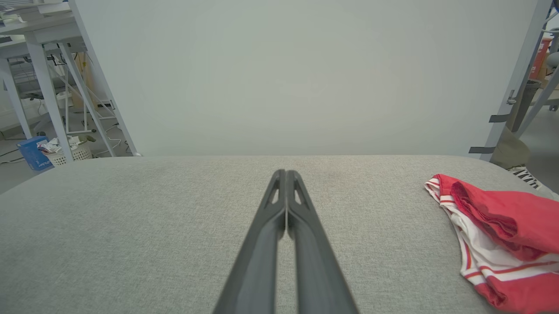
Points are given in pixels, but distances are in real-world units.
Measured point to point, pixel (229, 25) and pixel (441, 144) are 66.9 centimeters apart.
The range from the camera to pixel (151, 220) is 30.8 centimeters.
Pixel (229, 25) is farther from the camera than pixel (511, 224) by 36.9 centimeters.
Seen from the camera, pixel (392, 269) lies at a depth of 21.8 centimeters.
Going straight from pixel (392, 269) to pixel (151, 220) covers 31.4 centimeters.
